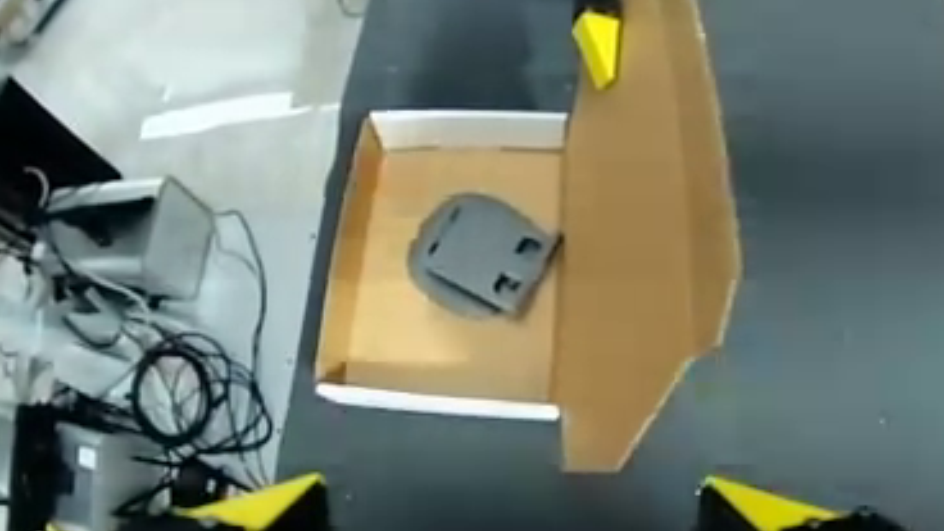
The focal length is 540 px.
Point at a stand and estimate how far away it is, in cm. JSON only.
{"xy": [483, 252], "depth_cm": 35.1}
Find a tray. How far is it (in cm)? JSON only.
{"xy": [380, 278], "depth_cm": 36.9}
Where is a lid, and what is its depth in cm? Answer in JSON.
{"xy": [637, 227], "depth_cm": 21.4}
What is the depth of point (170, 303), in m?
1.071
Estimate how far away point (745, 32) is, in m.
0.431
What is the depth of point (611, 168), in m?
0.263
